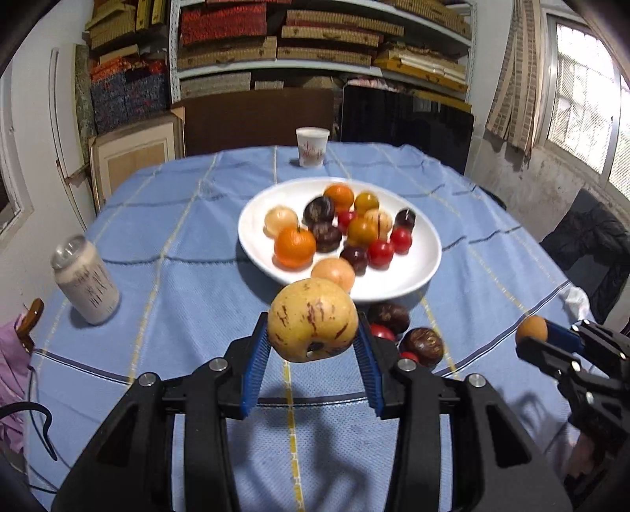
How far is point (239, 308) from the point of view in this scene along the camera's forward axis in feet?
0.768

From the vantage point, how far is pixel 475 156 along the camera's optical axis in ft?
4.532

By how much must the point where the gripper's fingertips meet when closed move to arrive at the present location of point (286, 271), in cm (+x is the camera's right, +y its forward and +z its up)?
(-2.7, 12.9, 2.2)

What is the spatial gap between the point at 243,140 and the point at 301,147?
856mm

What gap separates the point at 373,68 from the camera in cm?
105.0

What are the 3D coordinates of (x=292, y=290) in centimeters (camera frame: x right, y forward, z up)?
(-0.8, 10.5, -1.3)

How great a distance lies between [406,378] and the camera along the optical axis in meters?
0.069

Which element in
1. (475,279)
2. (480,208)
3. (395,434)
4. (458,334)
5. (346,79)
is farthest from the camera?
(346,79)

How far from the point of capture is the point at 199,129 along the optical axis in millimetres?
1060

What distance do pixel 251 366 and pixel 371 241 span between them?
228 millimetres

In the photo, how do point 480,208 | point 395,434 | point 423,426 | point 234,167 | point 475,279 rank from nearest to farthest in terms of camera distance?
point 423,426, point 395,434, point 475,279, point 480,208, point 234,167

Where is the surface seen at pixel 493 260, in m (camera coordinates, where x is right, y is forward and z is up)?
(0.295, 0.312, -0.001)

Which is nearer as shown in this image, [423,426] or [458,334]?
[423,426]

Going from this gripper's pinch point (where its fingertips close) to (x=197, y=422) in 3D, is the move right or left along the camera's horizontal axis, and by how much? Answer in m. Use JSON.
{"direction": "left", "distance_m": 0.030}

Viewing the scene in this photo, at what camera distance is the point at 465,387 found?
0.199 ft

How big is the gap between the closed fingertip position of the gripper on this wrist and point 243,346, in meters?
0.047

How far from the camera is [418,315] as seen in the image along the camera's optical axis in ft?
0.779

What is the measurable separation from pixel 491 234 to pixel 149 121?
1.485 m

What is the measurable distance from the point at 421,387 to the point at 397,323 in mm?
141

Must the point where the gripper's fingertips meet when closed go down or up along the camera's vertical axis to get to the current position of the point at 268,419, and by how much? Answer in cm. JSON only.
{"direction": "down", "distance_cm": 8.8}

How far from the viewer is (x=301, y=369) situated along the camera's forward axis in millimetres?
192

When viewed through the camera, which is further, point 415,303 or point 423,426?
point 415,303

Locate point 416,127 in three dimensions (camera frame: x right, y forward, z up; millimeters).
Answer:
(637, 1209, 803)

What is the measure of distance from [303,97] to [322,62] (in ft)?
0.800

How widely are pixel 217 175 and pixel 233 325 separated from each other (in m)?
0.373

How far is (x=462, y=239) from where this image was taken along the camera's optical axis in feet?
1.055

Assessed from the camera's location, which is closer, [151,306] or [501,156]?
[151,306]
